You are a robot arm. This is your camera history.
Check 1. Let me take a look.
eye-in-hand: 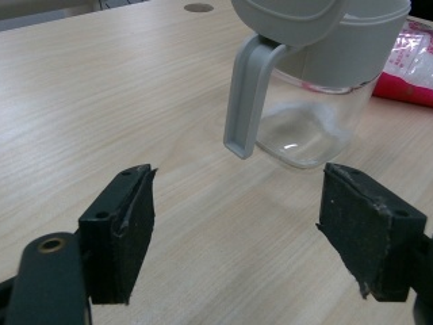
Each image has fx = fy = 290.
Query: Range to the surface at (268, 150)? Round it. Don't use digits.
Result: twenty-three centimetres
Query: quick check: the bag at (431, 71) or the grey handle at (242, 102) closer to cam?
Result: the grey handle
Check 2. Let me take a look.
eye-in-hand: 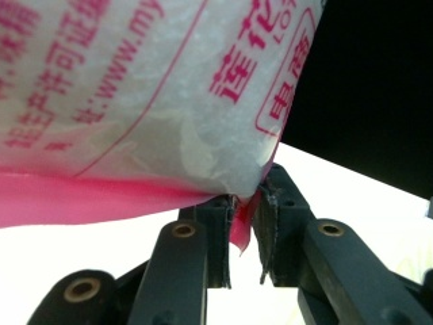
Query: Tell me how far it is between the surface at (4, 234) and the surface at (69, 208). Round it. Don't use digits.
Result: seventeen centimetres
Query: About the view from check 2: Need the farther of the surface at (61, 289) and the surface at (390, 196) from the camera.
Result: the surface at (390, 196)
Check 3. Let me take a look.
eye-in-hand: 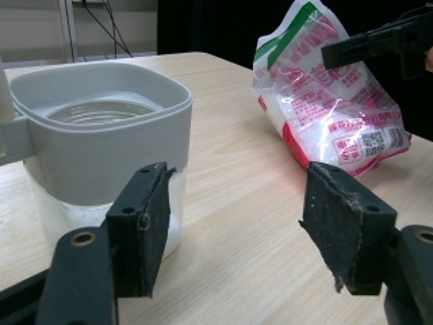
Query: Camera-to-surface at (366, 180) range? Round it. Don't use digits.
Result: thirty centimetres
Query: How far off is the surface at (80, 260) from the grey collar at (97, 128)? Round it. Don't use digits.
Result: six centimetres
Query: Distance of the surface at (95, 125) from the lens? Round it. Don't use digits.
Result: eleven centimetres
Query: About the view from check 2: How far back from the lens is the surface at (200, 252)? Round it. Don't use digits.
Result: six centimetres
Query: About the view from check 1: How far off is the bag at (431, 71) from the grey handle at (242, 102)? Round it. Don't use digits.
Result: twenty-one centimetres
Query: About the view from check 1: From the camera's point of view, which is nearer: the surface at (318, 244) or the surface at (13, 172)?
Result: the surface at (318, 244)
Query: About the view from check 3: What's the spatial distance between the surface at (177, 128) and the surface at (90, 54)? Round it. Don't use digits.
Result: one hundred seventy-seven centimetres
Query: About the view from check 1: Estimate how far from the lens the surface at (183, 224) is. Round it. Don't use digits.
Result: eighteen centimetres
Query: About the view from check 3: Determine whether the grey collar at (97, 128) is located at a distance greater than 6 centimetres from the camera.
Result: yes
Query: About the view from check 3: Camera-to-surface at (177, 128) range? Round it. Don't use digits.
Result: thirteen centimetres
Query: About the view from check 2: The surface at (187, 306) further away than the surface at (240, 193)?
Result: no
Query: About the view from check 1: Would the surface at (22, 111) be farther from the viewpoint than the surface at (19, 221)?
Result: yes
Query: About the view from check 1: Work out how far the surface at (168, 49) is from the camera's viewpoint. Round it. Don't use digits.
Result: thirty-six centimetres
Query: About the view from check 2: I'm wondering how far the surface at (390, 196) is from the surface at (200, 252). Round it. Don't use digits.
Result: twenty-nine centimetres
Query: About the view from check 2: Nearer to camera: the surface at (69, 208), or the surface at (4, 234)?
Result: the surface at (69, 208)
